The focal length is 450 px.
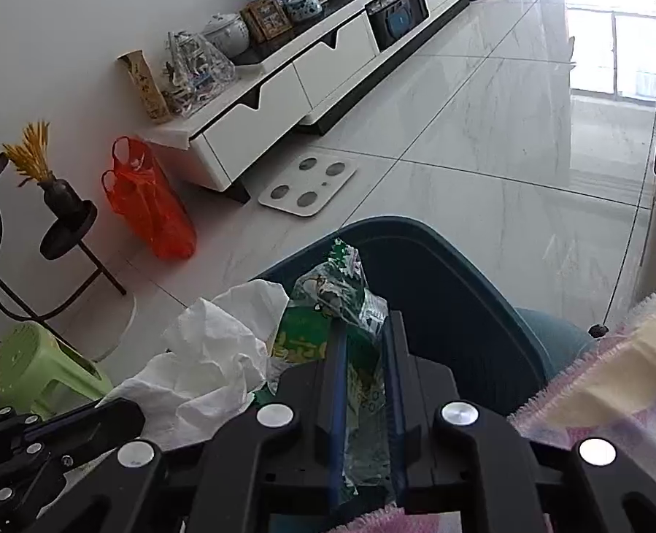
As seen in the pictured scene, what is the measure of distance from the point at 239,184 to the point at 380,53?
874 mm

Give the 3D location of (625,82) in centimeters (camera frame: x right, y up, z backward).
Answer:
(112.5, 67.3, -131.7)

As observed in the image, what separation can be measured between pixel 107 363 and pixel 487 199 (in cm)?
124.6

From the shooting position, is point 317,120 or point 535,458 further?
point 317,120

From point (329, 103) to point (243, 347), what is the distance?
165.0 centimetres

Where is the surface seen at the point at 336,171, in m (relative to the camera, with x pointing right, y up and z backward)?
(0.026, 0.320, -1.501)

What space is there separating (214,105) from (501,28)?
1.500 meters

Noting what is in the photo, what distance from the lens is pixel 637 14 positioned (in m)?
1.617

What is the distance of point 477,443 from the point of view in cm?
6.9

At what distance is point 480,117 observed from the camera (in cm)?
145.7

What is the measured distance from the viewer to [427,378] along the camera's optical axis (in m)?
0.093

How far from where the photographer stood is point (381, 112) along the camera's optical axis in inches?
66.85

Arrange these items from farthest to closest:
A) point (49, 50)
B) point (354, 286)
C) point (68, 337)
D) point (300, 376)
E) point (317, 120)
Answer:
point (317, 120), point (68, 337), point (49, 50), point (354, 286), point (300, 376)

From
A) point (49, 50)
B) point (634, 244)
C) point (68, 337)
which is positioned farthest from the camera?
point (68, 337)

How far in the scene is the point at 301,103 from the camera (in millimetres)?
1594

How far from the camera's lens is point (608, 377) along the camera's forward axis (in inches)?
4.89

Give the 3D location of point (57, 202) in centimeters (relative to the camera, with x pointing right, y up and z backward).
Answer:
(-82.1, 16.9, -116.5)

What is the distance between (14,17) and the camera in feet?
3.409

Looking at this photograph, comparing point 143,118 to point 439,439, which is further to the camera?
point 143,118

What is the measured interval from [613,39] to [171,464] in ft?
7.310

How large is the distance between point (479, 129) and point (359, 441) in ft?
4.826

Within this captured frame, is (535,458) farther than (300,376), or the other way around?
(300,376)

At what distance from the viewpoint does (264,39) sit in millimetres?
1562
